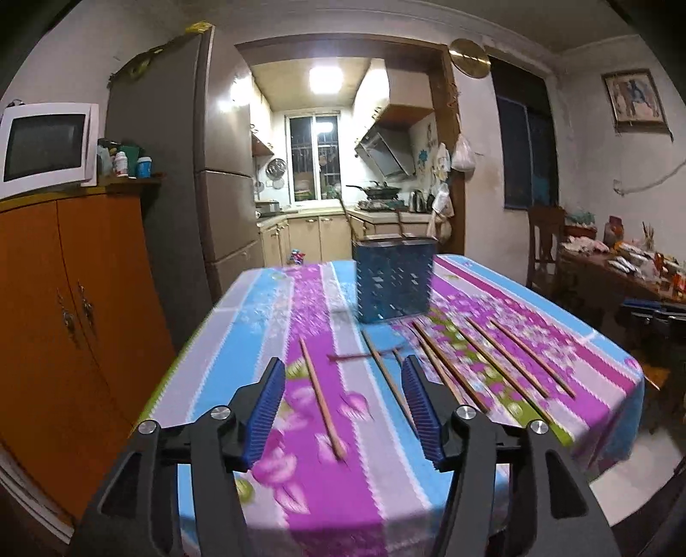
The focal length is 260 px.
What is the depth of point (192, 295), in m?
0.940
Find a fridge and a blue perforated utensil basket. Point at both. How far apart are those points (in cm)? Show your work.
Fridge: pixel (187, 107), depth ≈ 69.5 cm
Blue perforated utensil basket: pixel (394, 264), depth ≈ 43.0 cm
Difference across the image ≈ 95.2 cm
Depth difference = 69.5 − 43.0 = 26.5 cm
Total distance = √(difference across the image² + depth difference²) = √(95.2² + 26.5²) = 98.8 cm
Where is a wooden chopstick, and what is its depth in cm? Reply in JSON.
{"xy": [337, 445], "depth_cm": 22.6}
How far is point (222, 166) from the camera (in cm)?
91.2
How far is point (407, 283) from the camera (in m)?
0.449
